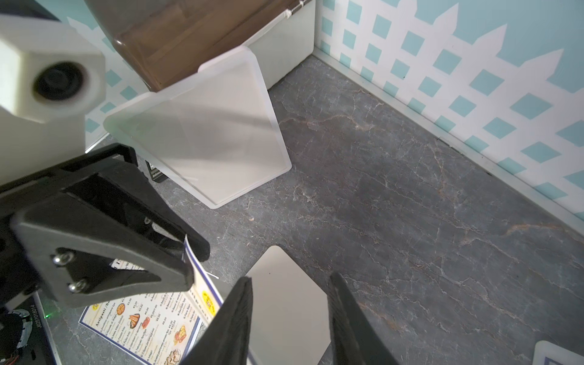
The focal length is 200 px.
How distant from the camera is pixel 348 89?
1.415 ft

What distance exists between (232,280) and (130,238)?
0.271 metres

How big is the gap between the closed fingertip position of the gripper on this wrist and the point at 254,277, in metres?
0.272

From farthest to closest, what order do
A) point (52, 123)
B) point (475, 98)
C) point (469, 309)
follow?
point (475, 98)
point (469, 309)
point (52, 123)

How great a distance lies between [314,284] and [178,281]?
0.851 feet

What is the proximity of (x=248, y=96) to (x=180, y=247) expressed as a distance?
0.171m

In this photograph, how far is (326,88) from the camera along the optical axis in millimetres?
440

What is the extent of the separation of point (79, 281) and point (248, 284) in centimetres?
10.4

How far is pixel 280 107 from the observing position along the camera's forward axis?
0.438 metres

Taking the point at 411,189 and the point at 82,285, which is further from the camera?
the point at 411,189

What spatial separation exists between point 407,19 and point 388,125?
0.515ft

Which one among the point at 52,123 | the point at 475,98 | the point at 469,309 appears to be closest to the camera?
the point at 52,123

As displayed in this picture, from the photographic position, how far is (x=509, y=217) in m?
0.321

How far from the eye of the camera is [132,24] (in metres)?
0.244

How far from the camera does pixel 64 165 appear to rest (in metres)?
0.125

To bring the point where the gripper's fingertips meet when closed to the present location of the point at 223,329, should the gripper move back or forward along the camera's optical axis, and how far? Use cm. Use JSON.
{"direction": "back", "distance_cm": 2.9}

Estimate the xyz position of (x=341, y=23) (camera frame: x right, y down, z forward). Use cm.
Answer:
(11.0, -29.0, 41.3)

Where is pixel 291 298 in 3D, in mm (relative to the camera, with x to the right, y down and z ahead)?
(7, 180, 323)

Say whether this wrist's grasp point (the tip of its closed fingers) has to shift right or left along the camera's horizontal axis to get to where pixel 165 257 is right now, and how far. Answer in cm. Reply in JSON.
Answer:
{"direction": "left", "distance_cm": 6.6}

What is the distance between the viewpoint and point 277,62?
412 mm

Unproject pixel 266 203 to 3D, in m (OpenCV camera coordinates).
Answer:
(-0.038, 0.046, 0.377)

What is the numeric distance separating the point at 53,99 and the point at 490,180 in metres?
0.511

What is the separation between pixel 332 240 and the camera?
0.343m

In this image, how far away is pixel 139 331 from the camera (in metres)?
0.335

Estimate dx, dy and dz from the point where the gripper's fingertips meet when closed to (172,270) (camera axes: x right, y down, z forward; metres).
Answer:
(-0.062, -0.004, 0.013)

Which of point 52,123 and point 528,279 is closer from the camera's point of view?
point 52,123
